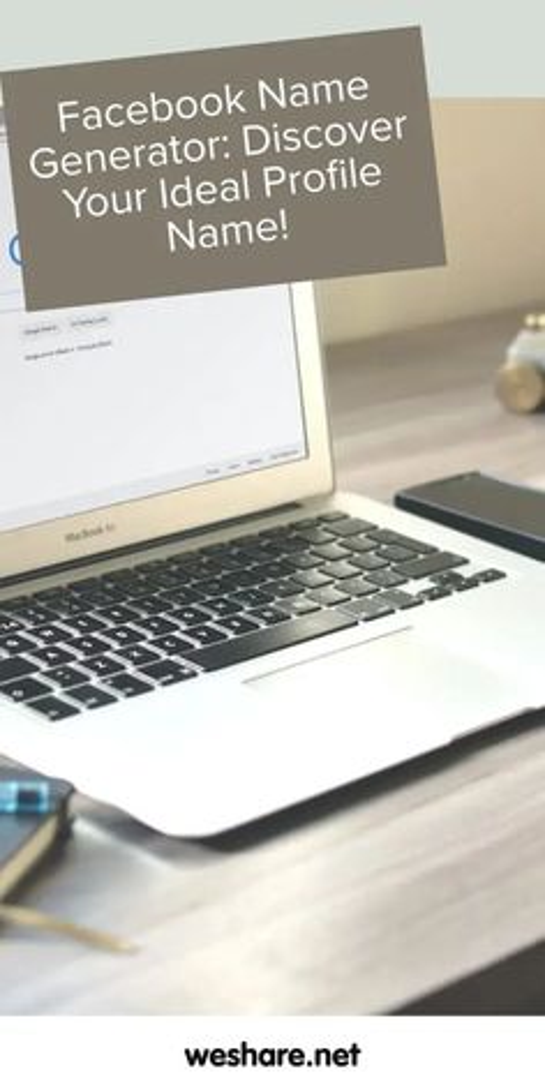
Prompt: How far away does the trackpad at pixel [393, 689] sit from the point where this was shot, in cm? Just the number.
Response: 120.7

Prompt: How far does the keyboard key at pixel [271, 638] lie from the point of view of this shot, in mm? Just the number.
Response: 1251

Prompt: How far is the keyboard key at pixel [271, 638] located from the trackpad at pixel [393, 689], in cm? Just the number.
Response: 7.4

